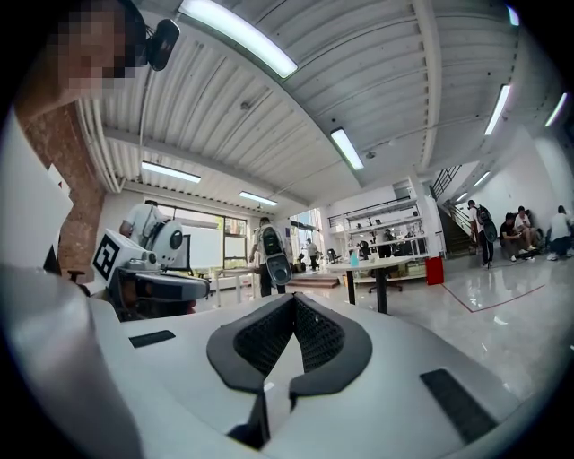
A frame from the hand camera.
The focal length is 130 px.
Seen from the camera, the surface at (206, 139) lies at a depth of 188 centimeters.
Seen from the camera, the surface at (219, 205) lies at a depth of 422 centimeters.
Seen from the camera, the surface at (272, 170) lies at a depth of 302 centimeters.
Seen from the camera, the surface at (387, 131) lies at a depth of 186 centimeters.
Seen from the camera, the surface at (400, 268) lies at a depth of 271 centimeters.
